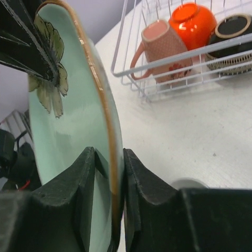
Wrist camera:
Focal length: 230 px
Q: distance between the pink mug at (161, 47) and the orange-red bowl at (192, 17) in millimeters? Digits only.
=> 120
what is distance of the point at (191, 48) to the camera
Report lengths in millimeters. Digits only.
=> 460
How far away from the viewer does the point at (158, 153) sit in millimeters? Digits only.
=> 419
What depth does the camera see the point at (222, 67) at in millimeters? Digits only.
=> 401
